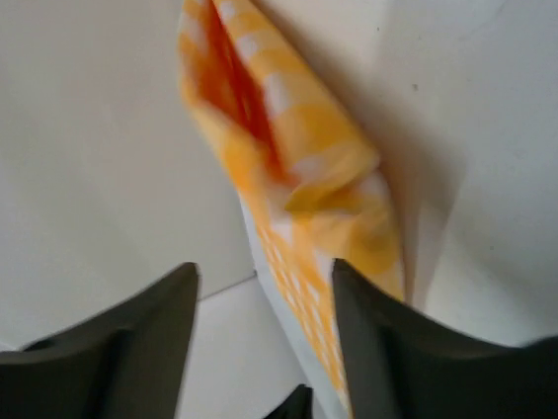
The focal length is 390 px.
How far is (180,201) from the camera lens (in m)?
0.677

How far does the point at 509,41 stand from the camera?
0.101m

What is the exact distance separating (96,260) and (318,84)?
2.057ft

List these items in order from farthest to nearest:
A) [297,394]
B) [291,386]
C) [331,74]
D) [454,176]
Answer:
1. [291,386]
2. [297,394]
3. [331,74]
4. [454,176]

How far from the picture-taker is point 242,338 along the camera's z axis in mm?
965

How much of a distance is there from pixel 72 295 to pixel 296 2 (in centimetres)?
72.6

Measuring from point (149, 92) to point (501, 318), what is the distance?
46.2 centimetres

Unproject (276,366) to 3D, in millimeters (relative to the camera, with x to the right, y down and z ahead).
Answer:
(-7, 375, 926)

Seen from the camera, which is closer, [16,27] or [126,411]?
[126,411]

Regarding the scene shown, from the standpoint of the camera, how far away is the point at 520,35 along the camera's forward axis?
9.8 cm

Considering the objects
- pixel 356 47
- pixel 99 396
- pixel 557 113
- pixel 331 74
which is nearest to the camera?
pixel 99 396

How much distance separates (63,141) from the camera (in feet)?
1.585

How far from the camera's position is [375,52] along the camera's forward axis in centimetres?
15.4

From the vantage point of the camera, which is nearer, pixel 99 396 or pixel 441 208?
pixel 99 396

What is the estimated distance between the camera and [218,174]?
67.1 cm

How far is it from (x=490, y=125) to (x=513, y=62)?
20 mm

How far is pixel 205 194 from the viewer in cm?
69.4

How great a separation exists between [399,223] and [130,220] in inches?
21.92

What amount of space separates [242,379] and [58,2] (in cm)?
81.7

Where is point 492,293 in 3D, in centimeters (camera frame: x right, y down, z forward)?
(8.1, 3.2, 14.6)

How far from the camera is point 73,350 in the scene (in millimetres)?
68

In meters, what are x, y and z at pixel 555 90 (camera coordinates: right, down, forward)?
(0.068, -0.029, 0.095)

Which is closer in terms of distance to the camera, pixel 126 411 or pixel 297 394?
pixel 126 411
